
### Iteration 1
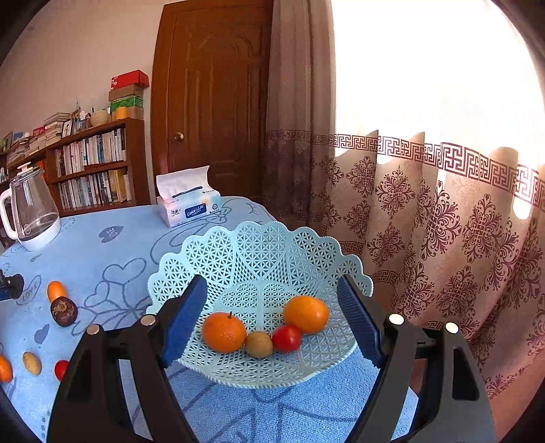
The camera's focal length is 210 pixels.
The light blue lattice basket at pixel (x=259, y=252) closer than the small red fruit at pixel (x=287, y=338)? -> No
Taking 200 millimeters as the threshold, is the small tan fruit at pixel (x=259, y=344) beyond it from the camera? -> No

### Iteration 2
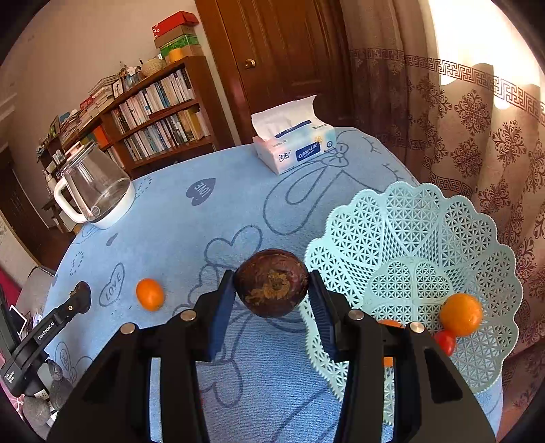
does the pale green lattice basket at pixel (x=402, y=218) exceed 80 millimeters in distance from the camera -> Yes
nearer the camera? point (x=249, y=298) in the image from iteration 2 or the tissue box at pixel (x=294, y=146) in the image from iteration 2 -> Looking at point (x=249, y=298) in the image from iteration 2 and the tissue box at pixel (x=294, y=146) in the image from iteration 2, what sits nearer the lens is point (x=249, y=298) in the image from iteration 2.
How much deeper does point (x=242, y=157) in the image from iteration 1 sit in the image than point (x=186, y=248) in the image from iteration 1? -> Point (x=242, y=157) in the image from iteration 1 is more remote from the camera than point (x=186, y=248) in the image from iteration 1 by 1108 millimeters.
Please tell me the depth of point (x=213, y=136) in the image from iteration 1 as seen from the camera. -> The distance between the camera and point (x=213, y=136) in the image from iteration 1 comes out to 1253 millimeters.
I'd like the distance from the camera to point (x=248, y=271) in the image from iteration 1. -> From the lens, point (x=248, y=271) in the image from iteration 1 is about 267 millimeters away.
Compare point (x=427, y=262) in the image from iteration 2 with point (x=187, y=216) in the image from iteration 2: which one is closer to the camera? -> Between point (x=427, y=262) in the image from iteration 2 and point (x=187, y=216) in the image from iteration 2, the lens is nearest to point (x=427, y=262) in the image from iteration 2.
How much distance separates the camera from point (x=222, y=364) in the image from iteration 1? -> The distance between the camera and point (x=222, y=364) in the image from iteration 1 comes out to 137 millimeters.
